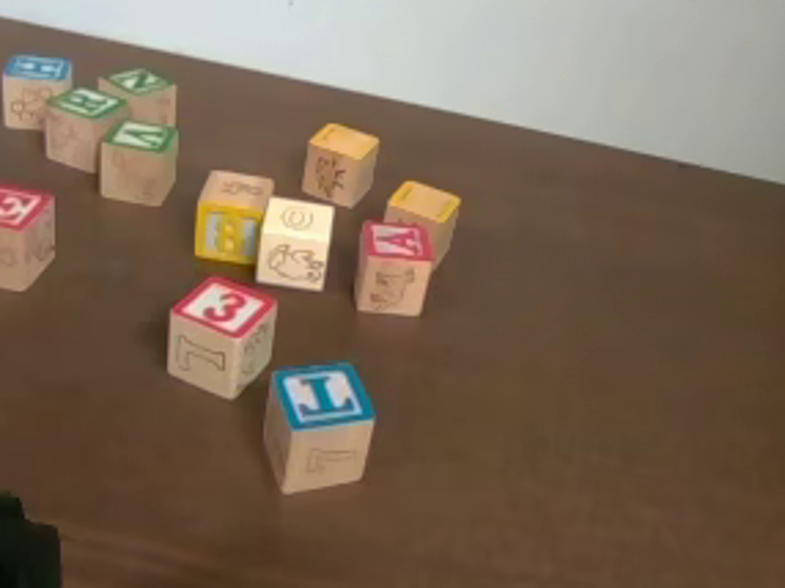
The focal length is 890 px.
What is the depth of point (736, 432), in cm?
39.5
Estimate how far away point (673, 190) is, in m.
0.599
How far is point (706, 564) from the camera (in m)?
0.324
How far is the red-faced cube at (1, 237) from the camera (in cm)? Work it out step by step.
True span ~ 4.2 cm
Opposite edges: (1, 185), (1, 287)
Span in the image = 287 - 185 = 102 px
Depth = focal length * true span / span in the image = 890 * 4.2 / 102 = 36.6 cm
